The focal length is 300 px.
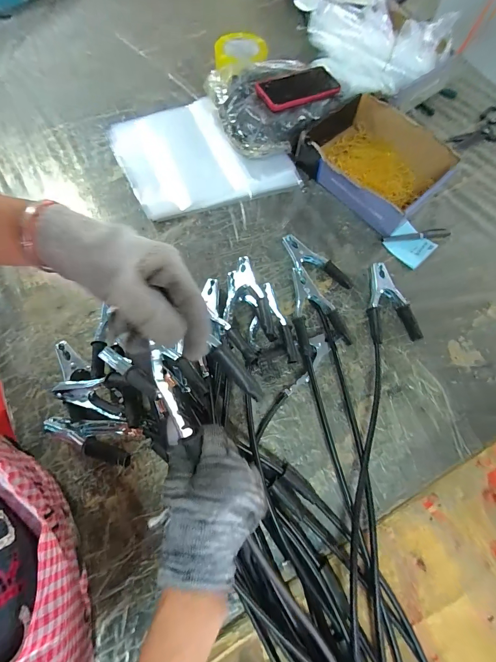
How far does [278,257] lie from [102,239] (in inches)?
14.95

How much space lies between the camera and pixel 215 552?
0.223 m

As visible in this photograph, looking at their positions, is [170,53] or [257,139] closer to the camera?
[257,139]

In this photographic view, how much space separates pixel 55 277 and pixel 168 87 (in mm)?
514

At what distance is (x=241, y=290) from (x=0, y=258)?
304 millimetres

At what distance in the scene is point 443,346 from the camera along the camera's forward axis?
19.96 inches

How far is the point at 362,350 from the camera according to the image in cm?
50.3

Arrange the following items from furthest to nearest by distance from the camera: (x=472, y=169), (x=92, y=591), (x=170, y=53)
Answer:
(x=170, y=53)
(x=472, y=169)
(x=92, y=591)

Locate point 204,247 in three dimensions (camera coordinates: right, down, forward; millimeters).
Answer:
(-81, -153, 556)

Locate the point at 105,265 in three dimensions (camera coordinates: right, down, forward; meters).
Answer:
(-0.099, -0.045, 0.209)

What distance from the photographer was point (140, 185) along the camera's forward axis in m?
0.594

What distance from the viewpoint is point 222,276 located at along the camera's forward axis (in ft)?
1.747

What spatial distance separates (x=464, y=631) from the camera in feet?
1.277

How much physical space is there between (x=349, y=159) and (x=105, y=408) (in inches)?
25.02

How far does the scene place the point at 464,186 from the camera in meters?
0.617

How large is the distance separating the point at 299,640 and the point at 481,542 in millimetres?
284

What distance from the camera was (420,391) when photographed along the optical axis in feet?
1.580

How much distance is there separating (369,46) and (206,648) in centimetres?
94.6

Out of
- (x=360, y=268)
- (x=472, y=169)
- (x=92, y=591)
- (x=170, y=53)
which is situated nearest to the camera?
(x=92, y=591)

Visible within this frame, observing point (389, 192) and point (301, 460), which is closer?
point (301, 460)

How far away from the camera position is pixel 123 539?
15.82 inches

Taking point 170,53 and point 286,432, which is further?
point 170,53

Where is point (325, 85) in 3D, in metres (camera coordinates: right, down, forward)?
(0.150, -0.479, 0.587)
